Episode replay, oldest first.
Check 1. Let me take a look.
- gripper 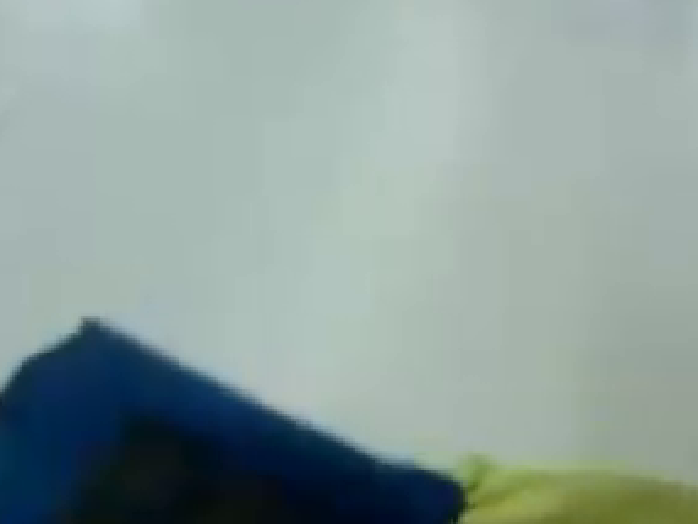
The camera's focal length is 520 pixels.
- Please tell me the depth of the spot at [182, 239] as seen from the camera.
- Approximately 216 mm.
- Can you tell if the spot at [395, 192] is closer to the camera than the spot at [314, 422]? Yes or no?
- no
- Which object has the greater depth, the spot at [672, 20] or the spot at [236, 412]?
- The spot at [672, 20], by depth.
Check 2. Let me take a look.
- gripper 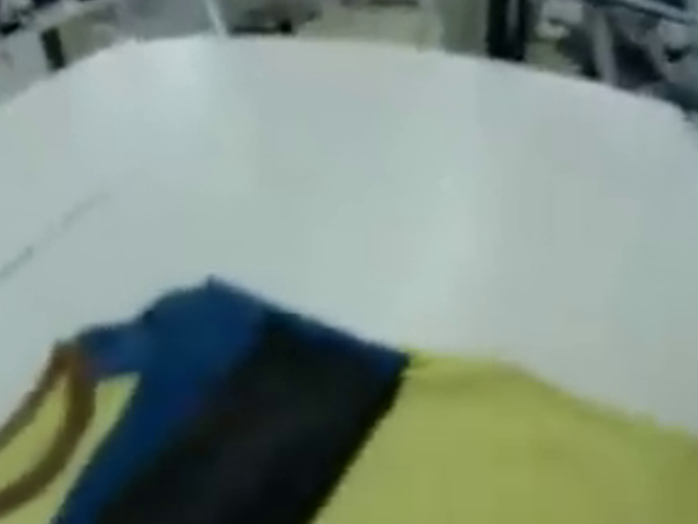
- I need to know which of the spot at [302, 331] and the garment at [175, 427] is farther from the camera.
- I think the spot at [302, 331].
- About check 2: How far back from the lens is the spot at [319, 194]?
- 441 mm.
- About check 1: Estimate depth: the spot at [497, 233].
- Depth: 204 mm.
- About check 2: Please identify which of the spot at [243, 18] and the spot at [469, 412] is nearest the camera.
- Looks like the spot at [469, 412].
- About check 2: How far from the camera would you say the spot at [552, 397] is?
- 263 mm from the camera.
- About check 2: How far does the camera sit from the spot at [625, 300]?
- Maybe 325 mm.
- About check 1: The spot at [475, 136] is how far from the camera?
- Depth: 242 mm.
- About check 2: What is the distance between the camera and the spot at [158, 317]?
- The camera is 324 mm from the spot at [158, 317].
